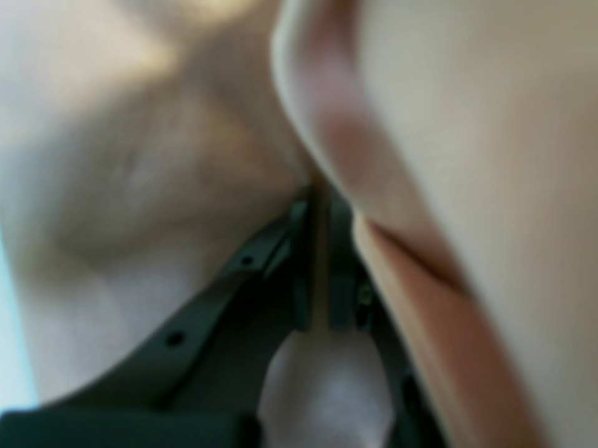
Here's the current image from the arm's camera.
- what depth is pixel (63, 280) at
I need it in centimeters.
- 11.2 centimeters
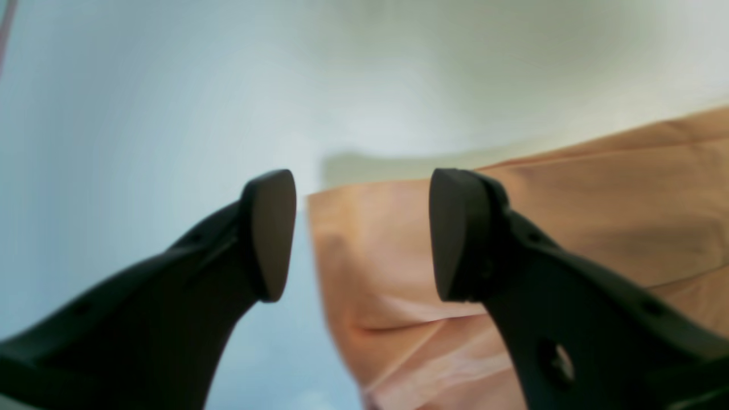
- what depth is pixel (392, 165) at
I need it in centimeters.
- 18.3 centimeters
